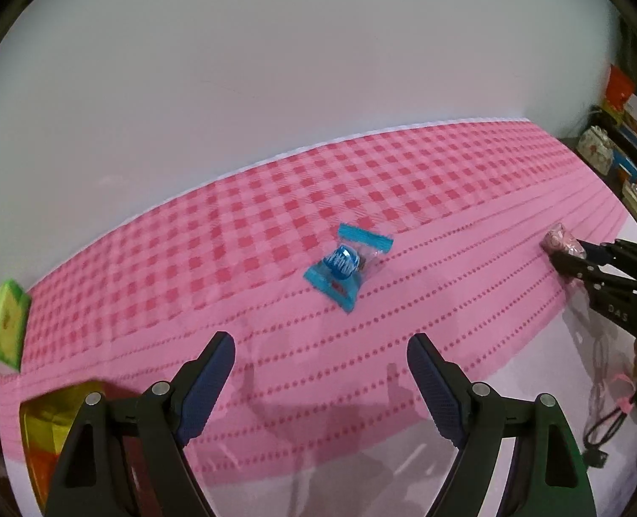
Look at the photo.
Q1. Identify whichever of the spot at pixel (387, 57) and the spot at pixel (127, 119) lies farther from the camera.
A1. The spot at pixel (387, 57)

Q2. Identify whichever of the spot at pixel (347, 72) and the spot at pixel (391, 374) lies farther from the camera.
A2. The spot at pixel (347, 72)

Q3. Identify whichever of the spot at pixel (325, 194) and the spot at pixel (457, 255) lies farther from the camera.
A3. The spot at pixel (325, 194)

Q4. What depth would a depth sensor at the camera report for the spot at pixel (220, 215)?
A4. 24.9 cm

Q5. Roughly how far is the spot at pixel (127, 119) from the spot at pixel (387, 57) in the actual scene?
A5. 31.2 cm

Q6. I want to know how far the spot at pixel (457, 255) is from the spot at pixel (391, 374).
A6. 11.2 cm

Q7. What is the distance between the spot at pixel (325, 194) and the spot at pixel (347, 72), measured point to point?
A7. 16.2 cm

